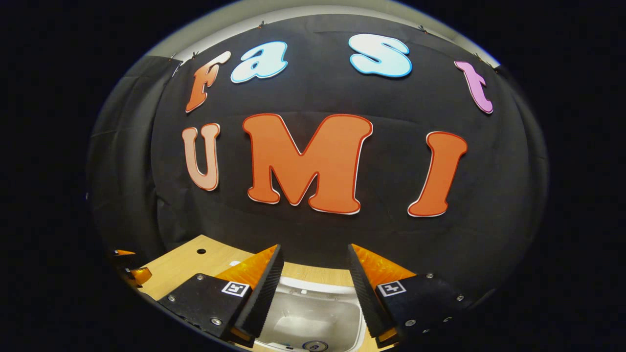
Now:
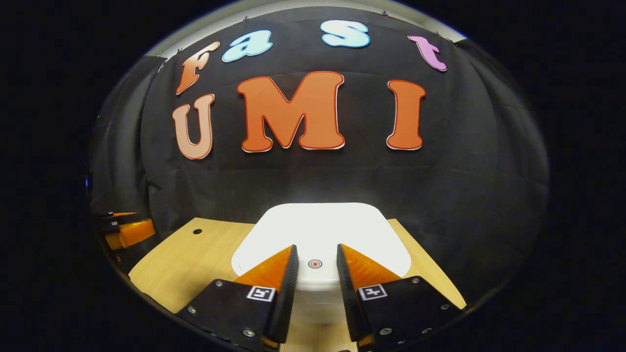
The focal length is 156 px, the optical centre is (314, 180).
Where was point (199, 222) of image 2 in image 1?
[204, 241]
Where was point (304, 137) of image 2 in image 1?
[316, 198]
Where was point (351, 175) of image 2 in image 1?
[361, 238]
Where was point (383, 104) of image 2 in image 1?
[415, 164]
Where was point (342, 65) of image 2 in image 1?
[372, 105]
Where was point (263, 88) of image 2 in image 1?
[271, 131]
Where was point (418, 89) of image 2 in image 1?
[460, 143]
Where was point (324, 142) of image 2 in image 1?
[336, 206]
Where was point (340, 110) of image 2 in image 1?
[361, 170]
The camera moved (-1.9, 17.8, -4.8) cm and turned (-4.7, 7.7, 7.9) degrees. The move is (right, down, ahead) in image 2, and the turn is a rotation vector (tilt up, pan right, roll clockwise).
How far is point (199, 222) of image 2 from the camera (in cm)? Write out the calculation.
Match in image 1: (204, 241)
Lens distortion: too large to triangulate
Estimated depth ≈ 65.7 cm
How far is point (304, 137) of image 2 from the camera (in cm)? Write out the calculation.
Match in image 1: (316, 198)
Lens distortion: too large to triangulate
Estimated depth ≈ 48.6 cm
